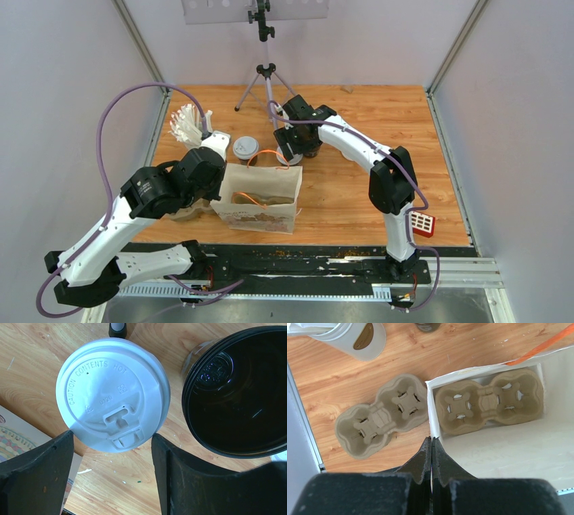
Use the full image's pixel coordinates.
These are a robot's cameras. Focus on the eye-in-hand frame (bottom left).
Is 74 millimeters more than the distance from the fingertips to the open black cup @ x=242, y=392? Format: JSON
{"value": false}
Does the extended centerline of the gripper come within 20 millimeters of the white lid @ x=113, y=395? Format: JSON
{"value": false}
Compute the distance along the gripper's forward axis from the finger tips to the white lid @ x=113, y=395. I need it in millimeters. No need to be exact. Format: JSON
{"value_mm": 11}
